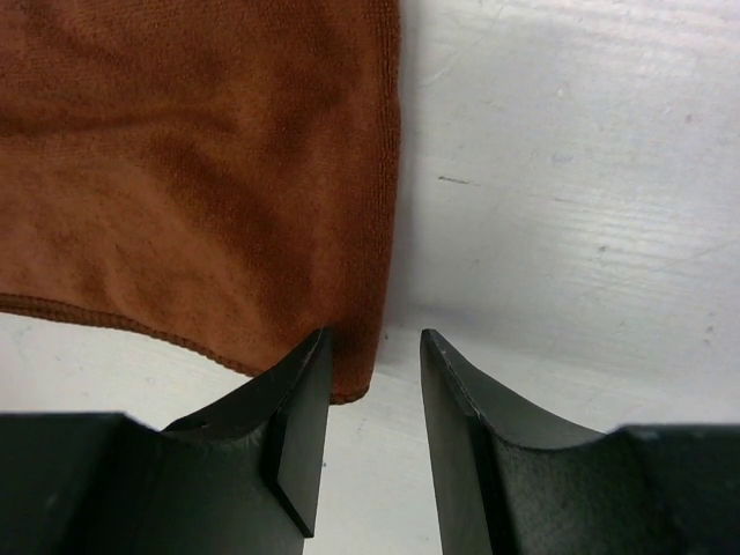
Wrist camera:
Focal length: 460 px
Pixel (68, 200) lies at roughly 17.3 cm from the camera.
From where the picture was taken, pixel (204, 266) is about 16.5 cm away.
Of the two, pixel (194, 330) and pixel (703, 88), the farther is pixel (194, 330).
